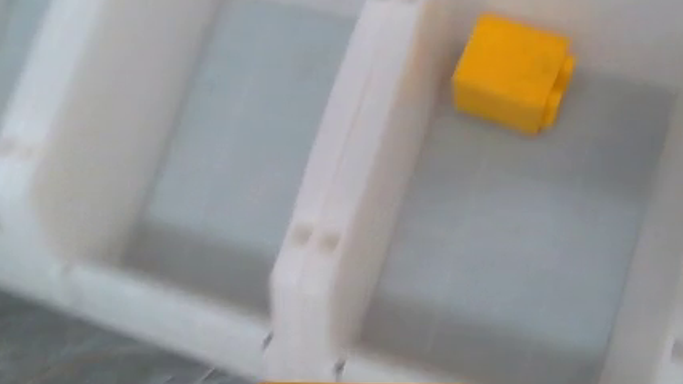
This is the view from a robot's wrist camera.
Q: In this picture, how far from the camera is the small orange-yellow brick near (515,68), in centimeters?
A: 25
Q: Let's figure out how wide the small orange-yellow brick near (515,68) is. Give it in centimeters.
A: 4
